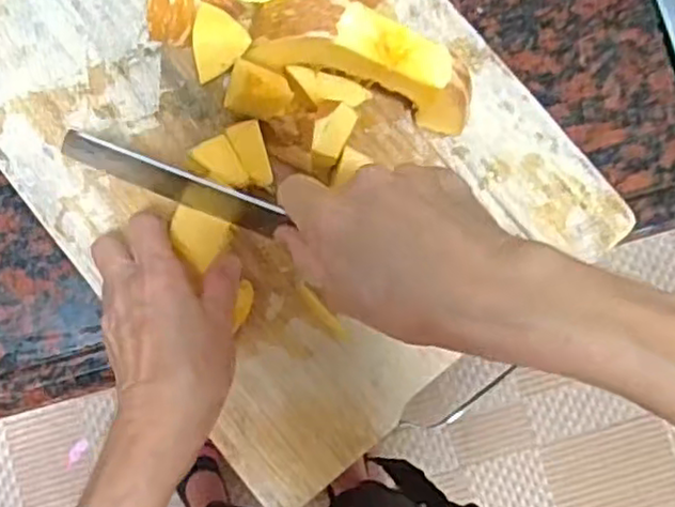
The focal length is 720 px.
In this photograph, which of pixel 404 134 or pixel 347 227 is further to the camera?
pixel 404 134

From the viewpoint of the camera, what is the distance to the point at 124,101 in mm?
441

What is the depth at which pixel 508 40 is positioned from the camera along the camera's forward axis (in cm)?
51.5

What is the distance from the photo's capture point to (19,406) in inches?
17.17

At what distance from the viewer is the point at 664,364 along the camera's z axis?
277mm

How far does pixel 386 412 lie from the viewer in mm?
450

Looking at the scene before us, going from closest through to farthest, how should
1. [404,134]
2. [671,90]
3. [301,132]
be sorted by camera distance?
[301,132] < [404,134] < [671,90]

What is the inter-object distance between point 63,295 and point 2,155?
0.097 meters

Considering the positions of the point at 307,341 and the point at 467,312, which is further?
the point at 307,341

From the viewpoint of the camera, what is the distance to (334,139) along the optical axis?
0.433 m

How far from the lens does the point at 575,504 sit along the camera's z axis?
4.324ft

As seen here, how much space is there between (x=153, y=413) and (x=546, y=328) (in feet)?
0.574

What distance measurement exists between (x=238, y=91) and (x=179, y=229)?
86 millimetres

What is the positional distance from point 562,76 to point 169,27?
10.32 inches

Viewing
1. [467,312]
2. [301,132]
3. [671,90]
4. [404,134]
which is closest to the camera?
[467,312]

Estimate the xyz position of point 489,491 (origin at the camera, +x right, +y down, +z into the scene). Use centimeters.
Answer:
(24.3, 40.0, 128.6)

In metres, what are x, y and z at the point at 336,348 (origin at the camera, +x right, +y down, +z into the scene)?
(-0.003, 0.058, 0.450)

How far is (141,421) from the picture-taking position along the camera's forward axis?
1.087ft

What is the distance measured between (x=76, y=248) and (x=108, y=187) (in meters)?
0.043

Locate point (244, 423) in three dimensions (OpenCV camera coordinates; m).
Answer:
(-0.058, 0.102, 0.433)

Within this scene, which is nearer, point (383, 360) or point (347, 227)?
point (347, 227)

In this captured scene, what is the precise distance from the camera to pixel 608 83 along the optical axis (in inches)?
20.72

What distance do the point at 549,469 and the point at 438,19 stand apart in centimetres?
102.0
